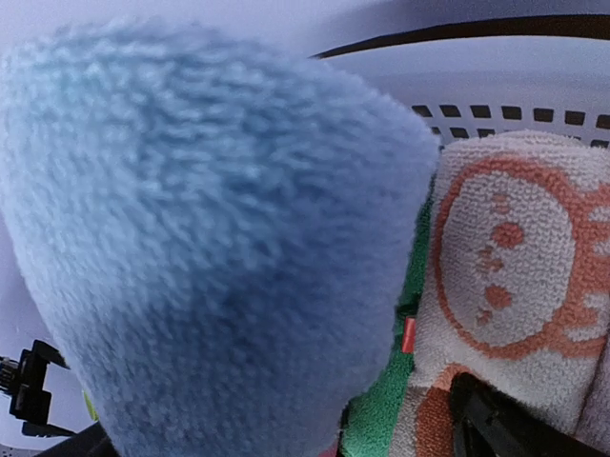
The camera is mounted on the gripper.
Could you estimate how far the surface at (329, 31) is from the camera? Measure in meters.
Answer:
0.214 meters
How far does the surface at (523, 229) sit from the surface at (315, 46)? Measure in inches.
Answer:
9.1 inches
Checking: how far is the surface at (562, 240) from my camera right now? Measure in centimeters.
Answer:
5.6 centimeters
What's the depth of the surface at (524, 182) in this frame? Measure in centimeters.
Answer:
6.3 centimeters
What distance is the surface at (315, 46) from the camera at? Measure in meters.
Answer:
0.236 meters
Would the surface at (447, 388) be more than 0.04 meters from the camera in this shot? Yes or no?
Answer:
yes
